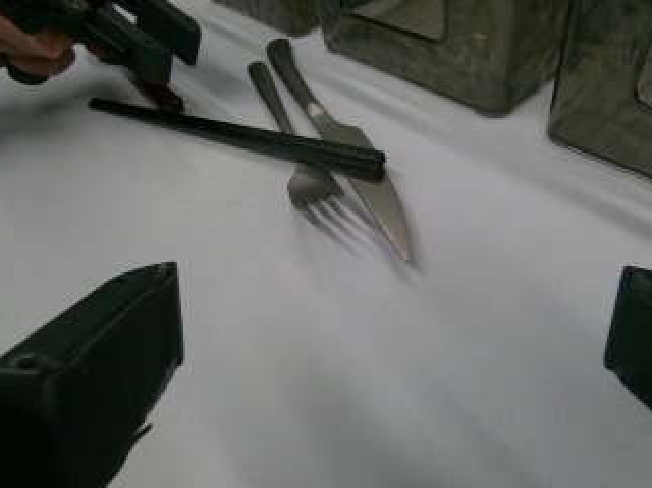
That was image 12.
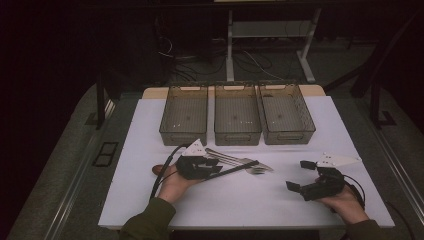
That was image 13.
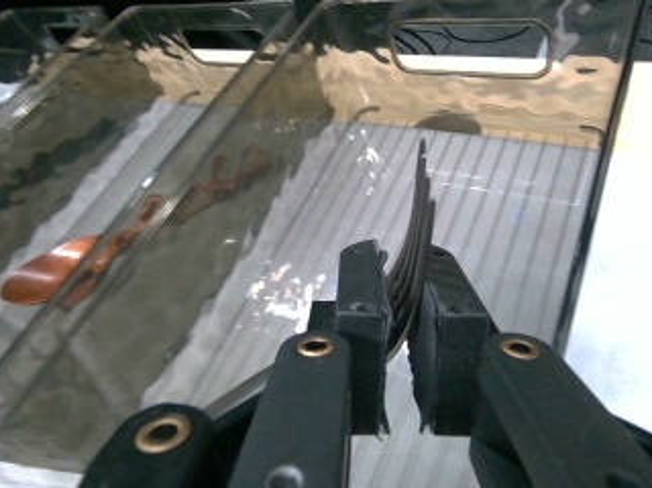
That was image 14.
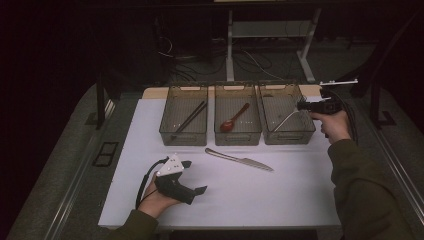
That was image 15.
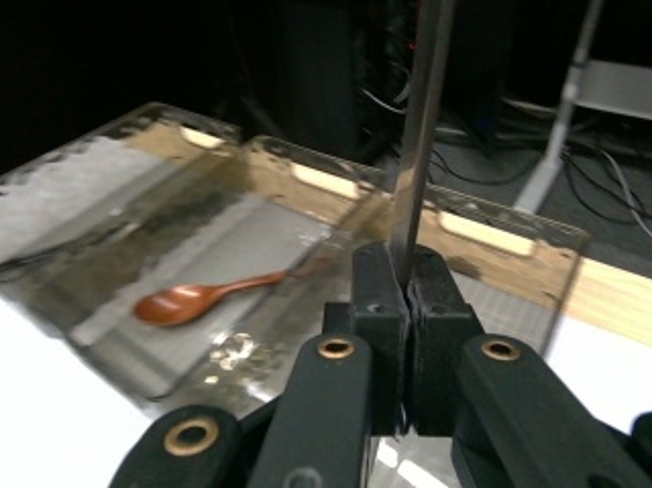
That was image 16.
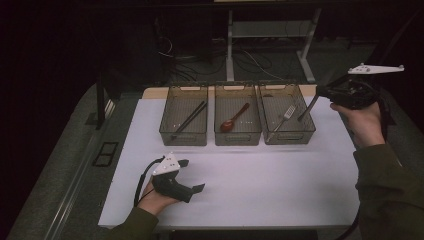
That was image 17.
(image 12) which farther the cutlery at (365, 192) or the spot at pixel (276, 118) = spot at pixel (276, 118)
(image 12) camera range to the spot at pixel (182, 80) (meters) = 0.326
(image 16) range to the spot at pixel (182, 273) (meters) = 0.435
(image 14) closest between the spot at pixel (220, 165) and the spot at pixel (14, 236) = spot at pixel (220, 165)
